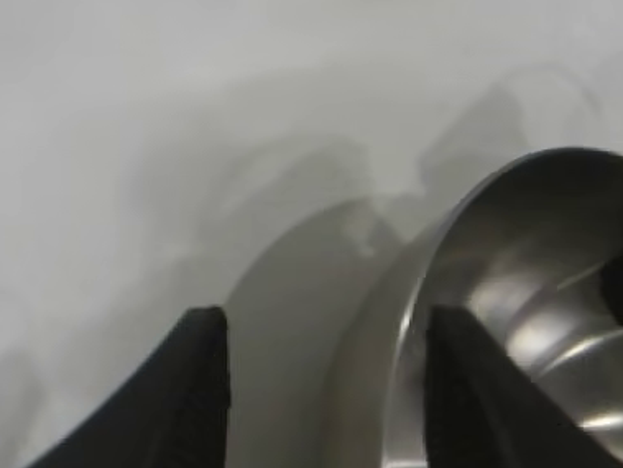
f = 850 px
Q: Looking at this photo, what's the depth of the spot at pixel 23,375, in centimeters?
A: 30.1 centimeters
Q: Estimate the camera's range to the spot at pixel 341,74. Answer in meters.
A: 0.392 meters
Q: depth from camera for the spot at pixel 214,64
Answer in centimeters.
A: 36.7 centimeters
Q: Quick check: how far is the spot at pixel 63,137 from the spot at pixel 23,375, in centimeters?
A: 9.0 centimeters
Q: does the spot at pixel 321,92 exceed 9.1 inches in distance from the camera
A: yes
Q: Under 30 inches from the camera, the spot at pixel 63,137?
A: yes
